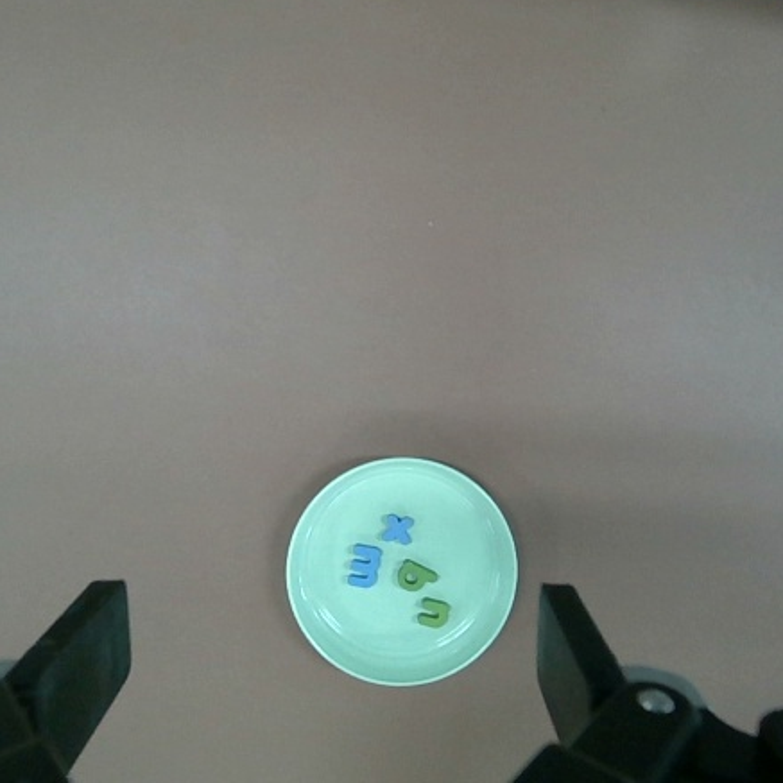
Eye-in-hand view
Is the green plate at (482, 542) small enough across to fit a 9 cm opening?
nope

